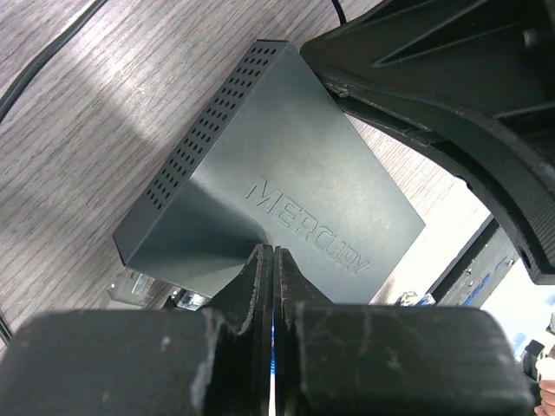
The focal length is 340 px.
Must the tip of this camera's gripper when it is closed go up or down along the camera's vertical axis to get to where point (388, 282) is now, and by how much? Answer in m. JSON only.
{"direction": "down", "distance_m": 0.042}

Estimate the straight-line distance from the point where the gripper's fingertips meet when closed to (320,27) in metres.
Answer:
0.10

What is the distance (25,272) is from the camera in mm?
125

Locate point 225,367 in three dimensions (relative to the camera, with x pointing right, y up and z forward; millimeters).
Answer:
(-7, -20, 44)

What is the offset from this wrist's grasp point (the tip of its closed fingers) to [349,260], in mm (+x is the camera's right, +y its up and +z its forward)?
(43, -10, 43)

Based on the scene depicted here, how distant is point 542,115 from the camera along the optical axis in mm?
86

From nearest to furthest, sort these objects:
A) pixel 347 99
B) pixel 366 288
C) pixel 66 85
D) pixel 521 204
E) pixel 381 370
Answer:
1. pixel 381 370
2. pixel 521 204
3. pixel 66 85
4. pixel 347 99
5. pixel 366 288

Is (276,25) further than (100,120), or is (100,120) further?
(276,25)

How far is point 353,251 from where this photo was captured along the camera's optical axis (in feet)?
0.63

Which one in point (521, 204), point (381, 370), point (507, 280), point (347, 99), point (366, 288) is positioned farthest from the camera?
point (507, 280)

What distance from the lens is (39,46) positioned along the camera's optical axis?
0.335 ft

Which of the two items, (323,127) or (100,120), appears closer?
(100,120)

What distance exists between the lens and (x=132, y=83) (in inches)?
4.72

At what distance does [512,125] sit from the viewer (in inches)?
3.44

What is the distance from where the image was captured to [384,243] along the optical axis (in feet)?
0.68

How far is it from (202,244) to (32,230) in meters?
0.06

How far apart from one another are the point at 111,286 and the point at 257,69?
100 mm

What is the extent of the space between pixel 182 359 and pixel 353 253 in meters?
0.17

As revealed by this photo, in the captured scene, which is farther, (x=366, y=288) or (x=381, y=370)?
(x=366, y=288)

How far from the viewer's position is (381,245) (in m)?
0.20

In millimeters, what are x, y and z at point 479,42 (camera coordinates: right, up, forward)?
(62, 51, 104)

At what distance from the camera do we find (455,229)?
0.31 meters

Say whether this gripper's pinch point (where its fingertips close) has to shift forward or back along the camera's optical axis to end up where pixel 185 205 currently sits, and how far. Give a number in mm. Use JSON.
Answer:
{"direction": "back", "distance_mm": 27}

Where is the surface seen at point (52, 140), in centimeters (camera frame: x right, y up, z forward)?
(-7.6, 2.3, 11.3)

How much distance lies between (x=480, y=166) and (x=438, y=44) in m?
0.04

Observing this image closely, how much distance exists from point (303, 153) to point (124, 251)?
0.08m

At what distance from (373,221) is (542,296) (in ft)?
2.02
